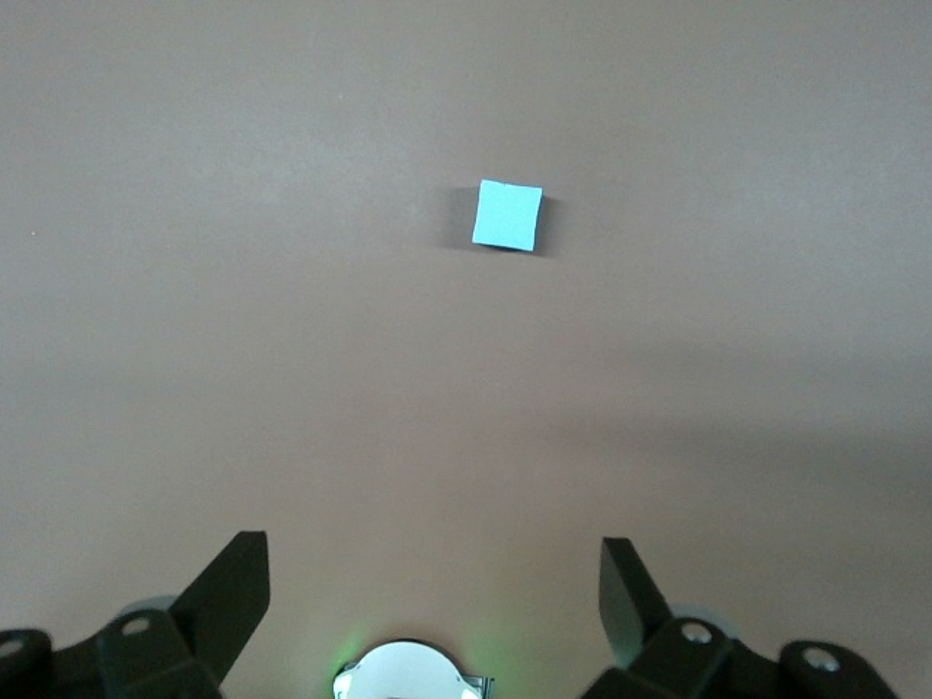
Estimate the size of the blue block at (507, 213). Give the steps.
Actual span ≈ 5.8 cm
Opposite edges: (502, 247), (512, 185)
Apparent span = √((512 - 502)² + (247 - 185)²) = 63 px
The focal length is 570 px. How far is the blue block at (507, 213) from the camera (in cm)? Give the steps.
Depth = focal length × actual span / apparent span = 570 × 5.8 / 63 = 52.5 cm
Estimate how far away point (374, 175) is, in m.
0.595
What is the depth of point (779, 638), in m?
0.669
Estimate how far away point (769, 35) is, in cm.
54.6
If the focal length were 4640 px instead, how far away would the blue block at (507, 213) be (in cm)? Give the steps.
Depth = focal length × actual span / apparent span = 4640 × 5.8 / 63 = 427.2 cm
